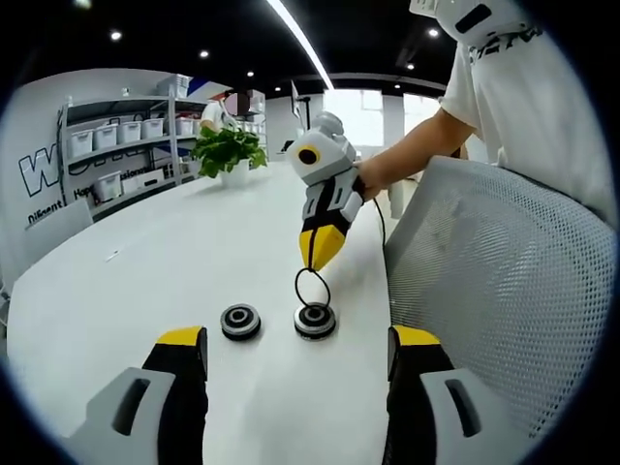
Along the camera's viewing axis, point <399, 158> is 31.2cm out.
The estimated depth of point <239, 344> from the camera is 18.4cm.
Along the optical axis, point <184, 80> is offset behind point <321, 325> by 159.4cm.
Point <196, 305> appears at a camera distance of 23.2cm.
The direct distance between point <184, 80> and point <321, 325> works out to 319.9cm.
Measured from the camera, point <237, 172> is 85.6cm away.
